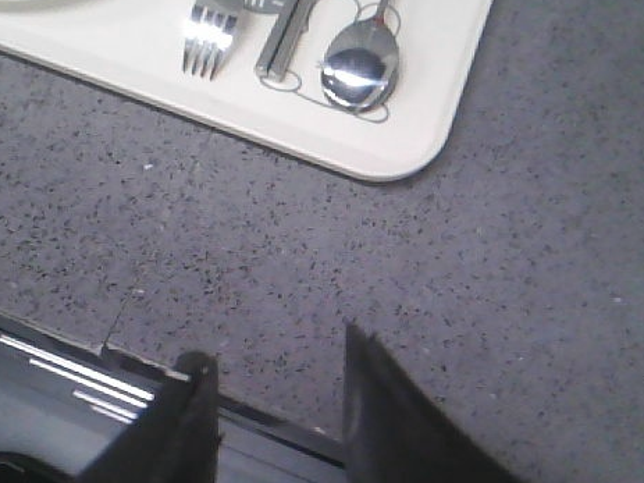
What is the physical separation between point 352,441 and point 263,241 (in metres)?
0.20

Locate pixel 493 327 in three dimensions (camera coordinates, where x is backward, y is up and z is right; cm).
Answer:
(-30.5, -3.7, 7.3)

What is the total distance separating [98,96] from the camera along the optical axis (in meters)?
0.33

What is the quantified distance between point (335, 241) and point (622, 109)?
16.2cm

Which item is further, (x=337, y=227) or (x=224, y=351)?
(x=337, y=227)

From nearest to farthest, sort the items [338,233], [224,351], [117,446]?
1. [117,446]
2. [224,351]
3. [338,233]

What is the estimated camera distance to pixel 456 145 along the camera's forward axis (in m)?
0.34

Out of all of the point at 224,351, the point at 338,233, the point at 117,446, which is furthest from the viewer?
the point at 338,233

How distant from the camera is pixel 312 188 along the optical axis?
322 millimetres

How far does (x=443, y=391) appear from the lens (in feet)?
0.96

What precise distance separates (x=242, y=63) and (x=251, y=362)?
0.496 feet

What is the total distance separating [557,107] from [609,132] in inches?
1.08

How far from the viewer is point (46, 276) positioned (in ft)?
0.97

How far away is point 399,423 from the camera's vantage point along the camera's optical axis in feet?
0.29

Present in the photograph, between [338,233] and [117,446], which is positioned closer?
[117,446]

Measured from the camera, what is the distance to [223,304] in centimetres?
29.8

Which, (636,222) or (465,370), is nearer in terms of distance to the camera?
(465,370)

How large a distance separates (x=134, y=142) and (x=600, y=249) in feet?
0.73

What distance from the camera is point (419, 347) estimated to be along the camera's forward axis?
0.30 metres

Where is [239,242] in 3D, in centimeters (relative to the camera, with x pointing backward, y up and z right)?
(-30.9, -0.1, -3.7)

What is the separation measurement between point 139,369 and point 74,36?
0.17 metres

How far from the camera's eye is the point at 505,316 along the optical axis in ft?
1.01

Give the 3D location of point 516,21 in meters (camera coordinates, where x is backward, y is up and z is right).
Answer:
(-0.368, 0.116, 0.102)
